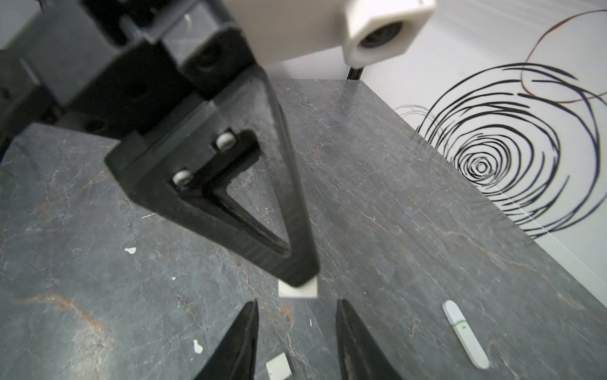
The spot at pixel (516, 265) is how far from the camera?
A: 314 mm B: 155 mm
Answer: A
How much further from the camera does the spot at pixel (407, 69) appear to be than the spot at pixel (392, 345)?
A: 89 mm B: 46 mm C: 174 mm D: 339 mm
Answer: D
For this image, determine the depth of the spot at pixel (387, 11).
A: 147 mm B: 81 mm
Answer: B
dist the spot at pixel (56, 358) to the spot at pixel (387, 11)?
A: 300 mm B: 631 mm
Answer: A
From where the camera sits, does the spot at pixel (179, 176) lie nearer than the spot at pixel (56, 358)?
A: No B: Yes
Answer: B
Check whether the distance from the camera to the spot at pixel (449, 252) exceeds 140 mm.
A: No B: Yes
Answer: B
